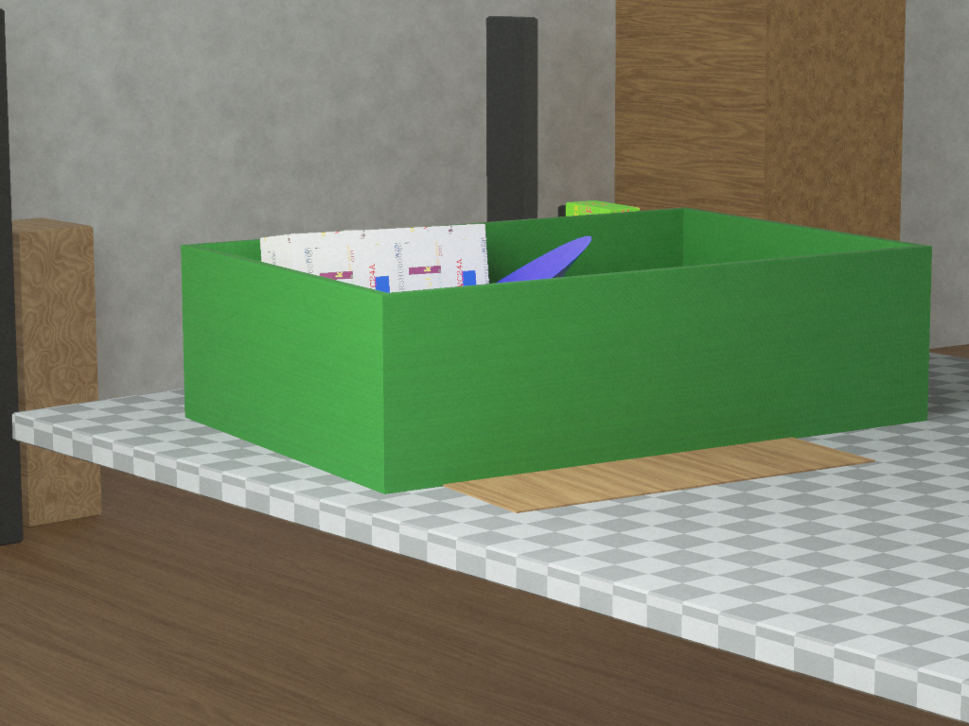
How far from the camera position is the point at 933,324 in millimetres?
6684

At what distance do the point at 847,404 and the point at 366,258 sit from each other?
478 millimetres

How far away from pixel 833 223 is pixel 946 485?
335.8 cm

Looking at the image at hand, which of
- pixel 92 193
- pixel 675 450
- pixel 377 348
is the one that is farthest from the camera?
pixel 92 193

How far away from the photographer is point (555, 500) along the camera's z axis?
2101mm

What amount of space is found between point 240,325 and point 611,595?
62.2cm

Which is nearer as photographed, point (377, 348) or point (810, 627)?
point (810, 627)

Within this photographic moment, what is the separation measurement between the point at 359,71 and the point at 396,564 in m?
1.56

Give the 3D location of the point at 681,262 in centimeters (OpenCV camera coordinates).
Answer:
(21.4, -10.9, 274.4)

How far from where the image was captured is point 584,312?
221.4cm

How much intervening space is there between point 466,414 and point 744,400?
0.979 ft

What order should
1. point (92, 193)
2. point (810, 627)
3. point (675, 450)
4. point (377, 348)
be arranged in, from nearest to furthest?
point (810, 627) < point (377, 348) < point (675, 450) < point (92, 193)

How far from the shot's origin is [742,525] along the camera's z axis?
6.630ft

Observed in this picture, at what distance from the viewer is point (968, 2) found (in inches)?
259.36

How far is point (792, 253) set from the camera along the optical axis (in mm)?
2579

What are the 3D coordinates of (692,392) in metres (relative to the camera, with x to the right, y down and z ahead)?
(0.188, 0.027, 2.288)

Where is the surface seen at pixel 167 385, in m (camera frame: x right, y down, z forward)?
(-0.688, 0.048, 5.496)

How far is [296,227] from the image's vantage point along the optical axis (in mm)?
5611

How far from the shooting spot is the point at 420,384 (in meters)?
2.14

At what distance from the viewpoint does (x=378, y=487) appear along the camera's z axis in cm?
214.3

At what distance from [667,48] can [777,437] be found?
10.610 feet

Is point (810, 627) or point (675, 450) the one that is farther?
point (675, 450)
